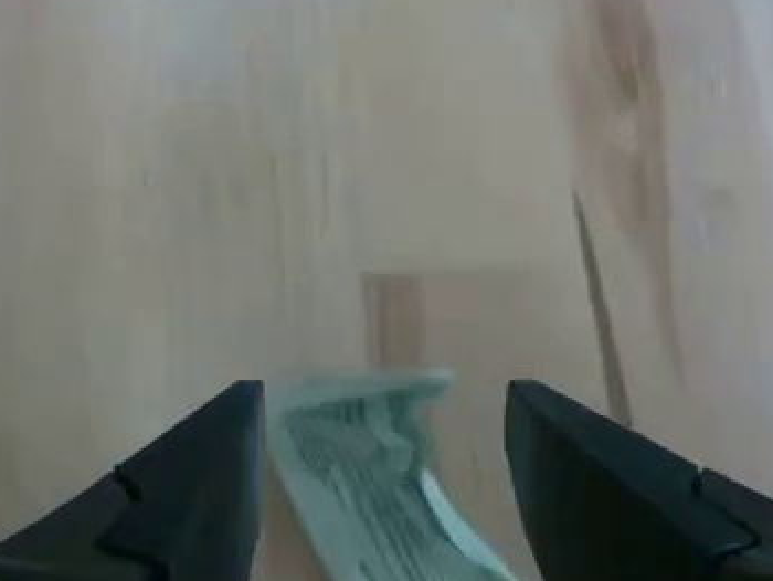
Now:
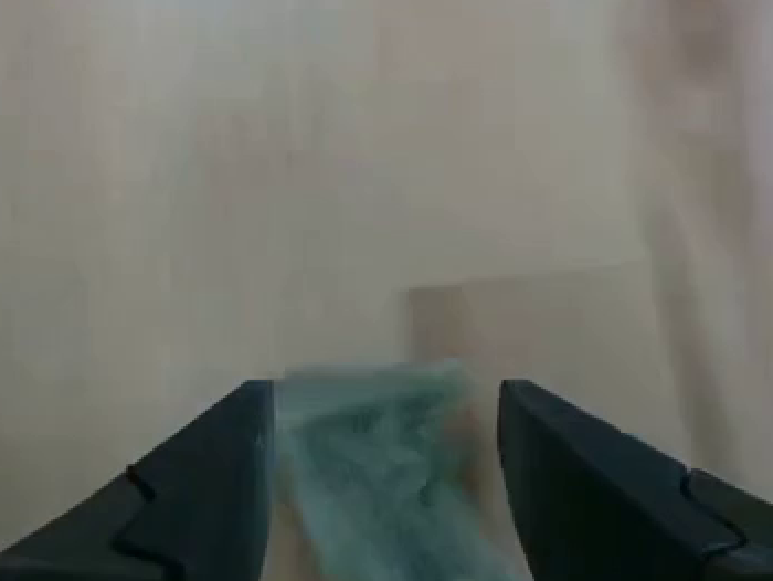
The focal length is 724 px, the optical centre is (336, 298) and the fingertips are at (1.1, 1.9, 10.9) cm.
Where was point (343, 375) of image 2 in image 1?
[329, 365]
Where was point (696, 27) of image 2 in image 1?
[624, 61]
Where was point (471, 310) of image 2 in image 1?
[425, 297]
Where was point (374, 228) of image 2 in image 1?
[346, 227]
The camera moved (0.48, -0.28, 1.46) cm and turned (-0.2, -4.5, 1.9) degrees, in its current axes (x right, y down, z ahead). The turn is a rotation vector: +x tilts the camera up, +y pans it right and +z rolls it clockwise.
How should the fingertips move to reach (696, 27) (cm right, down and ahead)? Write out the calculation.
Same point in image 1: (624, 61)
Lens distortion: small
Without the rotation = (624, 61) rotated by (0.2, 4.5, -1.9) degrees = (684, 39)
Disparity in x = 684 - 696 = -12 px
Pixels from centre = 684 - 336 = 348 px
Depth = (focal length * move right - pixels from centre * move ahead) / disparity = (724 * 0.48 - 348 * 1.46) / (-12) = (347.52 - 508.08) / (-12) = -160.56 / (-12) = 13.4 cm
Right of the camera = (x - centre x) * depth / focal length = (696 - 336) * 13.4 / 724 = 6.7 cm
Down from the camera = (y - centre y) * depth / focal length = (27 - 298) * 13.4 / 724 = -5.0 cm
From the fingertips = (right, down, depth) - fingertips = (6.7, -5.0, 13.4) - (1.1, 1.9, 10.9) = (5.6, -6.9, 2.5) cm
Would the fingertips close on that exact spot? no
